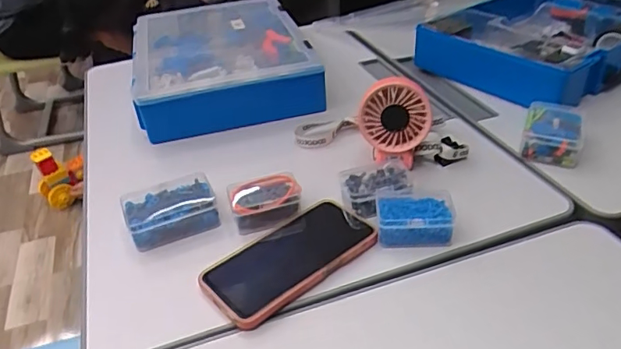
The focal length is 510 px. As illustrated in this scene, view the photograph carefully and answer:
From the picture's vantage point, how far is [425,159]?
605 millimetres

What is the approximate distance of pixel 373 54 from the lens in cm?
87.7

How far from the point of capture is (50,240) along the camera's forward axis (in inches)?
58.33

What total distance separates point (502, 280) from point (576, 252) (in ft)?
0.26

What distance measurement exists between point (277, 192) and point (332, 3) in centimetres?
144.5

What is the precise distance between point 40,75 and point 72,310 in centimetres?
142.3

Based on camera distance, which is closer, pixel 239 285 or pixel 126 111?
pixel 239 285

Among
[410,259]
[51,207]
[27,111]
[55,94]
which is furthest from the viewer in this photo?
[55,94]

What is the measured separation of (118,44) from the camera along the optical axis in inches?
49.89

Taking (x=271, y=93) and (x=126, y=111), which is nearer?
(x=271, y=93)

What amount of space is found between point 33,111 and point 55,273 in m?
1.03

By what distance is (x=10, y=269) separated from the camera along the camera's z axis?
1.46 metres

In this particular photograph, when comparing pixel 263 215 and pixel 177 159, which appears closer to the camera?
pixel 263 215

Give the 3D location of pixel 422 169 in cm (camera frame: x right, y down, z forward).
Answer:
(13.3, -0.6, 61.1)

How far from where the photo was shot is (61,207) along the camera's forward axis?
1.59 meters

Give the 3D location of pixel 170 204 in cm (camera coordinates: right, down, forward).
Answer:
(-15.4, 3.3, 56.6)

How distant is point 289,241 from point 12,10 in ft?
5.27

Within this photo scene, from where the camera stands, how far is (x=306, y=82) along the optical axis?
718 millimetres

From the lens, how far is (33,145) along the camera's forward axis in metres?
1.93

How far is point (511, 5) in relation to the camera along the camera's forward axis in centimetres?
95.4

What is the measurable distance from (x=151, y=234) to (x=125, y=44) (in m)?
0.90

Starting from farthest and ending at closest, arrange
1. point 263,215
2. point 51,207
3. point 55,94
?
1. point 55,94
2. point 51,207
3. point 263,215

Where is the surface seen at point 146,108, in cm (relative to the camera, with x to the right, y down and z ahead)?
(-21.8, -8.7, 68.2)
